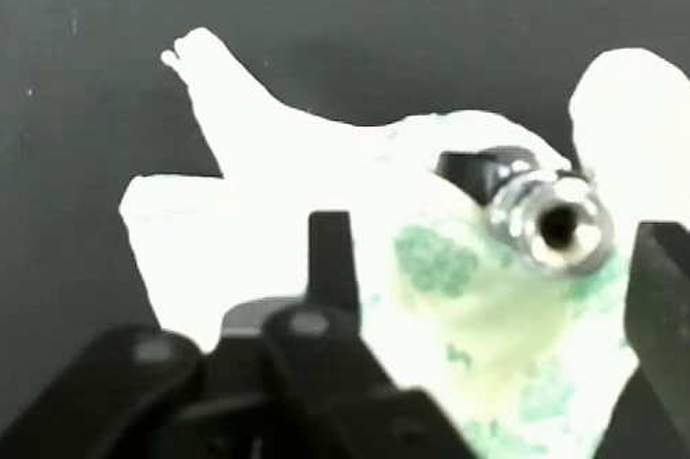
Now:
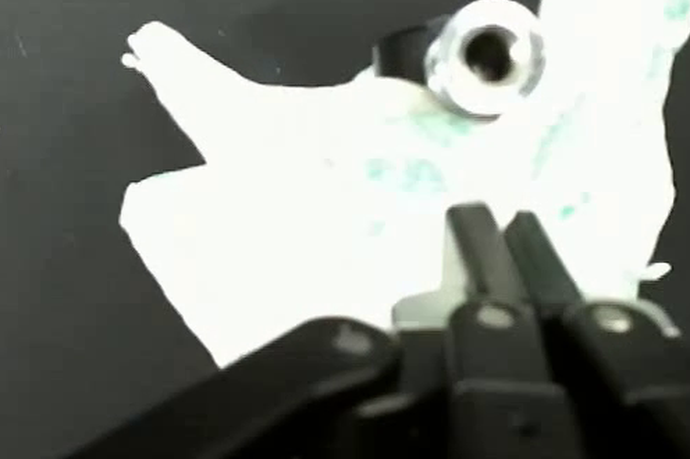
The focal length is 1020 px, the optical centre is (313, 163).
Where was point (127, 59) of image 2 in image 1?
[167, 56]
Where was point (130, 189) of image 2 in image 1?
[136, 181]
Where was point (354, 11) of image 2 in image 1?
[394, 76]
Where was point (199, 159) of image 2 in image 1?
[216, 172]
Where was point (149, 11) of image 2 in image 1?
[203, 19]
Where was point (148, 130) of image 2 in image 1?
[168, 127]
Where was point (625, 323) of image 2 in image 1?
on the gripper
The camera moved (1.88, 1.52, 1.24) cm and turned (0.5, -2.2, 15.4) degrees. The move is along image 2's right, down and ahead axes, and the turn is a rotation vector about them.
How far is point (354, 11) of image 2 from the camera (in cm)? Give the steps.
In image 1: (394, 76)
Lens distortion: small
Without the rotation = (394, 76) rotated by (-0.5, 2.2, -15.4) degrees = (408, 61)
Parallax in x = 408 - 354 = 54 px
Pixels from centre = 408 - 313 = 95 px
Depth = (focal length · move right - pixels from centre · move ahead) / parallax = (1020 · 1.88 - 95 · 1.24) / 54 = (1917.6 - 117.8) / 54 = 1799.8 / 54 = 33.3 cm
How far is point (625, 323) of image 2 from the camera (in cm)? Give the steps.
In image 1: it moves with the camera, so can't triangulate
Depth ≈ 12.7 cm
